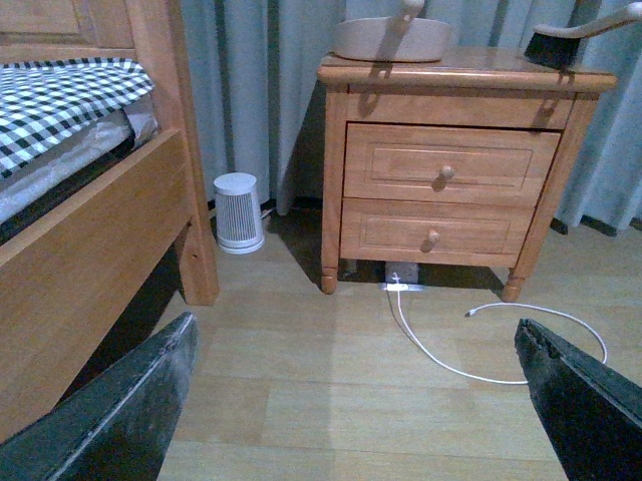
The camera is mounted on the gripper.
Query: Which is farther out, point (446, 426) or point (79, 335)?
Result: Point (446, 426).
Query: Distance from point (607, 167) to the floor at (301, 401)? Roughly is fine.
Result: 40 inches.
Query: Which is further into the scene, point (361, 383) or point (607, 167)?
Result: Point (607, 167).
